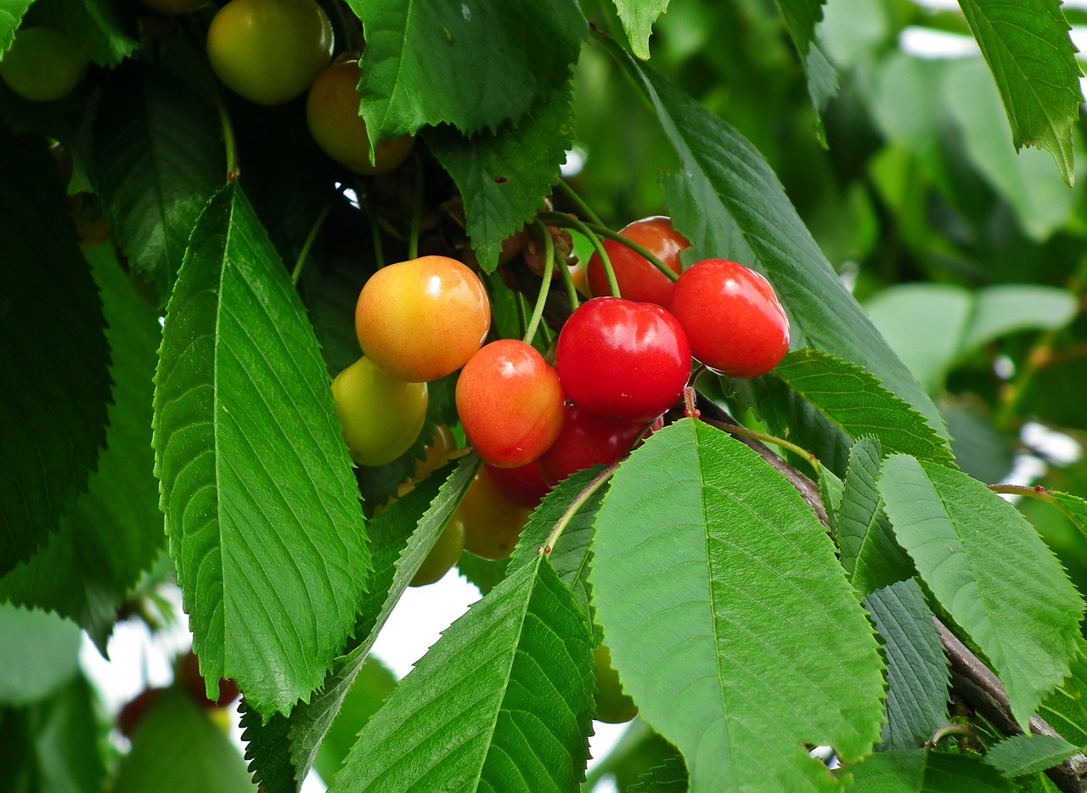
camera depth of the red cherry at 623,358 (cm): 26.5
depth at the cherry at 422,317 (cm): 27.5
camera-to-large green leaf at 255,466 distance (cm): 26.4
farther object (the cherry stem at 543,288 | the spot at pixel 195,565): cherry stem at 543,288
